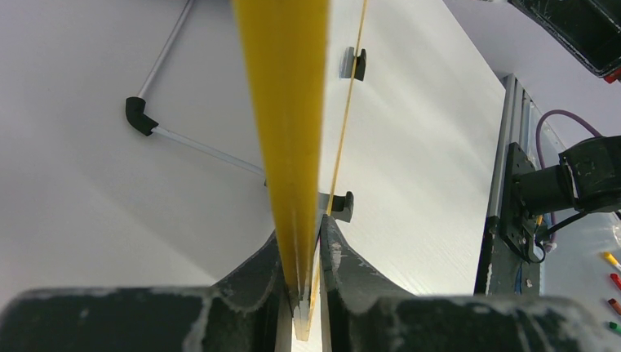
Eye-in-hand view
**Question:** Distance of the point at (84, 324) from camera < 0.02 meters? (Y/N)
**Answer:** N

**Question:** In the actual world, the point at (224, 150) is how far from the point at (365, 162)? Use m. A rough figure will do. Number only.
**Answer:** 0.14

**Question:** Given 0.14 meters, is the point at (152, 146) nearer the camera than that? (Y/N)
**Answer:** N

